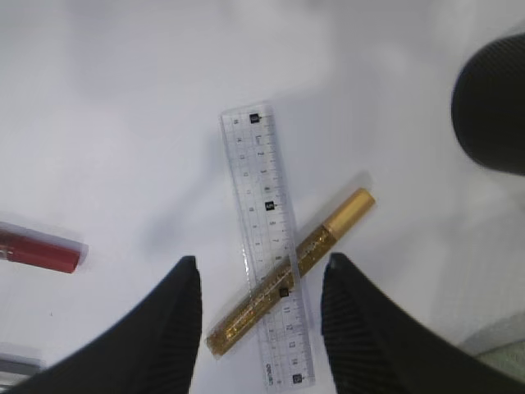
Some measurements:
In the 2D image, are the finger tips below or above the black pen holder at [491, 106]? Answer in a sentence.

The finger tips appear below the black pen holder at [491, 106] in the 2D image.

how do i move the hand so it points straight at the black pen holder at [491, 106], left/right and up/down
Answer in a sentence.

Correction is 12.2 cm to the right and 2.1 cm up.

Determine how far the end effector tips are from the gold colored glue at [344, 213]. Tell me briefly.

12.3 cm from the fingertips.

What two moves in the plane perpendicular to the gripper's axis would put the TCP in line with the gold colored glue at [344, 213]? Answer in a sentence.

Aligning the claw with the gold colored glue at [344, 213] in the tool frame takes 5.1 cm to the right and 4.1 cm down.

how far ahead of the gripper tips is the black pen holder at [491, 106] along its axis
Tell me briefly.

10.5 cm in the pointing direction.

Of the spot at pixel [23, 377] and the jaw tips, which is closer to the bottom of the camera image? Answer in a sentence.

The spot at pixel [23, 377] is nearer the bottom of the camera image than the jaw tips.

